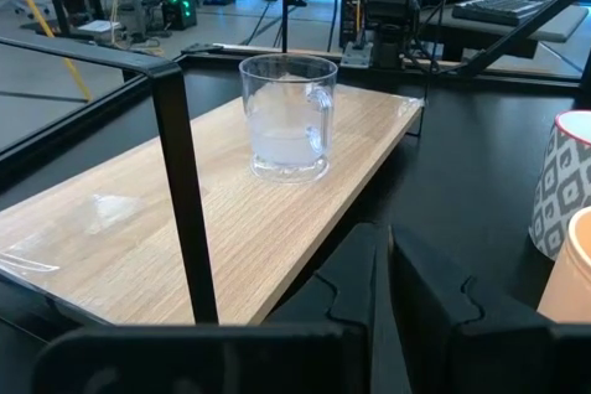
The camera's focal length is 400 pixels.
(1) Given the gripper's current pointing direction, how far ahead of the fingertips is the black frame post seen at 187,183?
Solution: 2.1 cm
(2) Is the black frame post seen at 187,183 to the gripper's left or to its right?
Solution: Left
